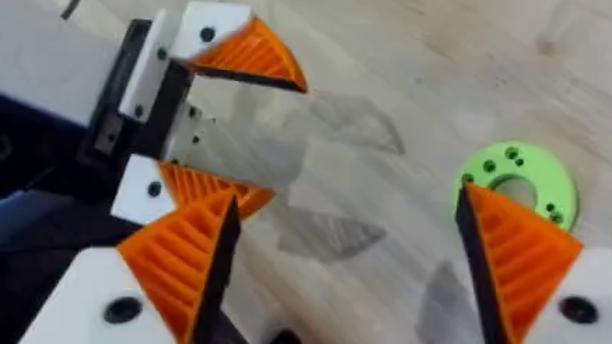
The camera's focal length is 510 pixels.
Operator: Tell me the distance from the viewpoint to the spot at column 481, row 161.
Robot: 0.386 meters.
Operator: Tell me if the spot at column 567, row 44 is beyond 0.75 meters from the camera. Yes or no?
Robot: No.
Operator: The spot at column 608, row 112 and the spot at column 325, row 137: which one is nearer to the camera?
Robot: The spot at column 608, row 112.
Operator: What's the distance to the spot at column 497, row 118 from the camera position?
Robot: 0.405 meters.
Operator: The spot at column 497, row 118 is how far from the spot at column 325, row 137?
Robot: 0.154 meters.
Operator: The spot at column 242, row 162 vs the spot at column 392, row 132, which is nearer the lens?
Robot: The spot at column 392, row 132.
